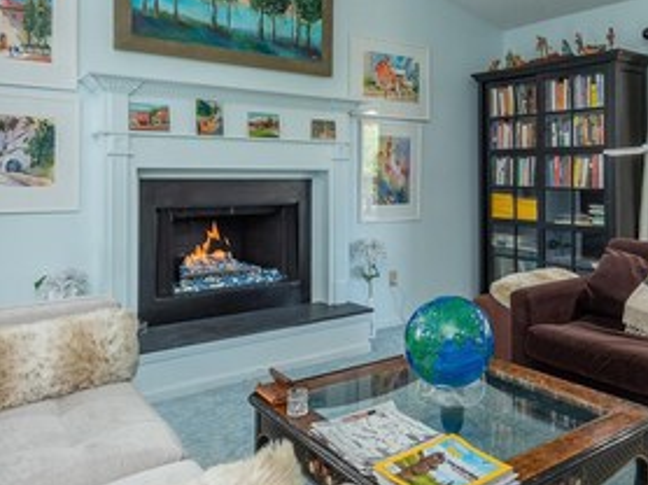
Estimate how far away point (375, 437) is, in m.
1.687
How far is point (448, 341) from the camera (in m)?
1.896
